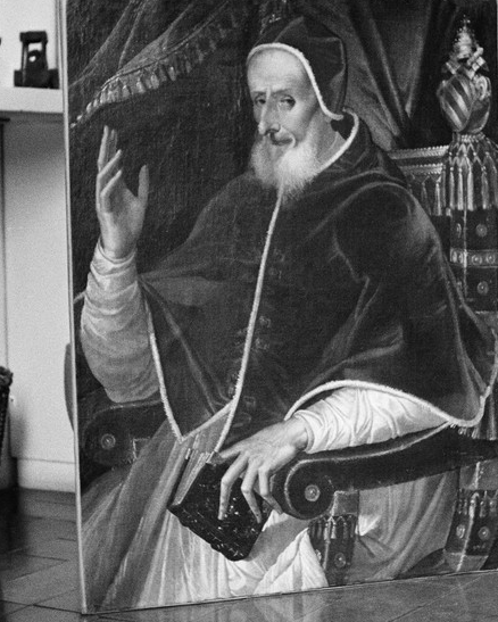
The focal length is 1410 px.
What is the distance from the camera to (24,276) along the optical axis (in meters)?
3.35

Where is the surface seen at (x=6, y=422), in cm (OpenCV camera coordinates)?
(-56, 26, 327)

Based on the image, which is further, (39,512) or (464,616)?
(39,512)

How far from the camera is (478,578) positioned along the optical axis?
2.47 m

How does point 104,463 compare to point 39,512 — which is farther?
point 39,512

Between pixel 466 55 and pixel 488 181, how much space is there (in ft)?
0.73

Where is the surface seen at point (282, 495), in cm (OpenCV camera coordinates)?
(6, 31, 235)

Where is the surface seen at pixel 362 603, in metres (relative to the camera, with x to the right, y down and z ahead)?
(0.19, 0.48, 2.33)

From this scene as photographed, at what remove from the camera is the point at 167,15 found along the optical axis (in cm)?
225

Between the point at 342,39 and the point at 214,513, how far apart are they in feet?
2.66

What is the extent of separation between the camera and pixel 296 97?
7.58ft

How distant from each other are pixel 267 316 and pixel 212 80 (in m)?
0.40

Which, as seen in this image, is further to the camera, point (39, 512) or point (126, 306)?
point (39, 512)

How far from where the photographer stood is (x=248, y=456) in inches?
91.3

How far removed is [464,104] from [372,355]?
1.52 ft

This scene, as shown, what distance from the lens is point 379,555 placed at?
7.94 feet

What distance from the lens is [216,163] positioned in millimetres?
2290

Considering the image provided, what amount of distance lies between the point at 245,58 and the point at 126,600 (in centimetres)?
90

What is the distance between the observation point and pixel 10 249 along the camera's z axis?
11.1ft

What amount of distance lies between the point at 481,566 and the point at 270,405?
0.50 metres

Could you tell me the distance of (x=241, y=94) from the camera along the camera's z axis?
2295 millimetres
